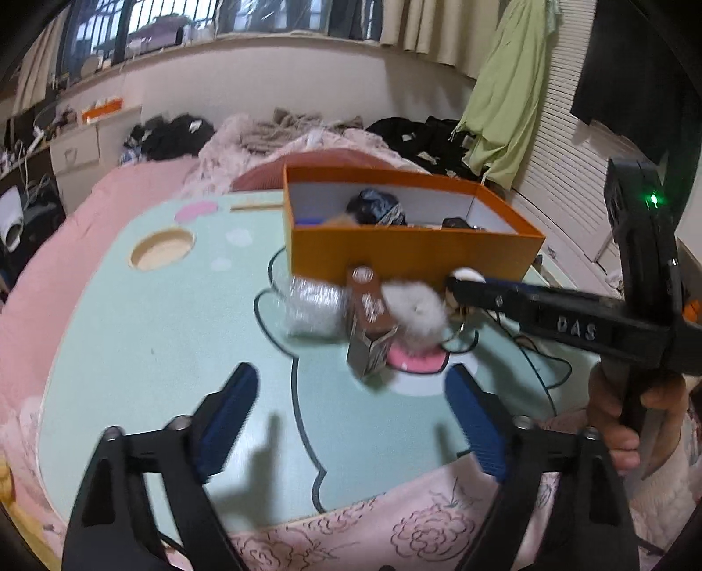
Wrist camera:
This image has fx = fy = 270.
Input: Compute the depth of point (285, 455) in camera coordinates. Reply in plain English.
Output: Point (285, 455) is at a depth of 12 centimetres.
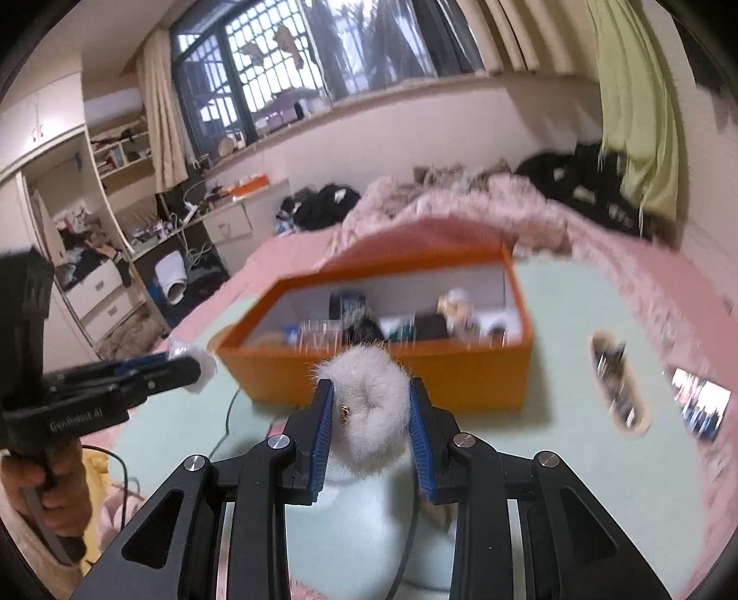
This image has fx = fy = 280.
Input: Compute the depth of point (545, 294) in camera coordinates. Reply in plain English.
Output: Point (545, 294) is at a depth of 26 centimetres.
